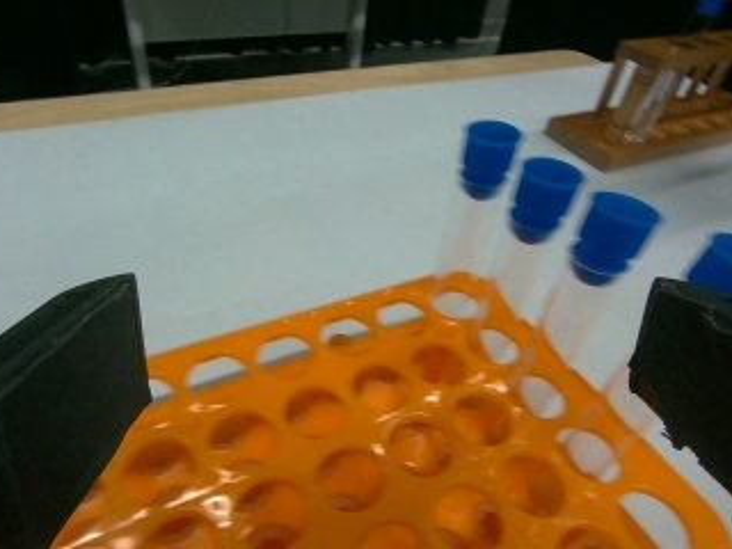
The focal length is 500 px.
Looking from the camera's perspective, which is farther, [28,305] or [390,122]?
[390,122]

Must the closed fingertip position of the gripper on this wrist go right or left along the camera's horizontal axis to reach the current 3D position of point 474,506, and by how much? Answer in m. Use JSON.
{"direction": "right", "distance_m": 0.025}

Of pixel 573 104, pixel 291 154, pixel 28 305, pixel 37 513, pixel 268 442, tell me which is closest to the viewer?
pixel 37 513

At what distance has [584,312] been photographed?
13.4cm

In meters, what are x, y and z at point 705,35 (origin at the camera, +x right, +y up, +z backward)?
(0.254, 0.179, -0.382)

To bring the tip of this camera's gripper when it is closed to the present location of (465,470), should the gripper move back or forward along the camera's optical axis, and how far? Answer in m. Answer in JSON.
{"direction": "forward", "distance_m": 0.025}

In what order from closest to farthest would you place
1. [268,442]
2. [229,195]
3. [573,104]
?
[268,442] → [229,195] → [573,104]

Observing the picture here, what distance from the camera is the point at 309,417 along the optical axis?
151mm

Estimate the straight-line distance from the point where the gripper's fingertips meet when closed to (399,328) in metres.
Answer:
0.067

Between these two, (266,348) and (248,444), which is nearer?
(248,444)

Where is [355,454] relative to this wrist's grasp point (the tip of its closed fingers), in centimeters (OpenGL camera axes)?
(-0.7, -4.3, -2.7)

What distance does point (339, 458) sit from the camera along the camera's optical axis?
139 millimetres

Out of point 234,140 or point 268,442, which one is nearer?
point 268,442

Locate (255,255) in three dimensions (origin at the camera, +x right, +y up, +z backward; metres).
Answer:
(-0.061, 0.011, -0.270)

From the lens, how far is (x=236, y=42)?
207.9 cm

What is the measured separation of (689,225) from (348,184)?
0.233 meters

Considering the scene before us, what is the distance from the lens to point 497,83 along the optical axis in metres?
0.506

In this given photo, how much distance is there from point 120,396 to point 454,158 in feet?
1.105

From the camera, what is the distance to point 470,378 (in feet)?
0.535

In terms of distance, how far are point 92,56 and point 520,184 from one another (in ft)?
7.300

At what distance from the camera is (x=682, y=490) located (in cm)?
14.2

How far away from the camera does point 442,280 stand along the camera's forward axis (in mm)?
181

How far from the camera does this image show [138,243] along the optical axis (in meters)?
0.266

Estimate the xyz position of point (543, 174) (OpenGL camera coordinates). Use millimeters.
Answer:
(45, 26, -130)

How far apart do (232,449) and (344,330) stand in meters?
0.073

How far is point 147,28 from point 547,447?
5.783 ft

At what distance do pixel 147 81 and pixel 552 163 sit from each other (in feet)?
5.689
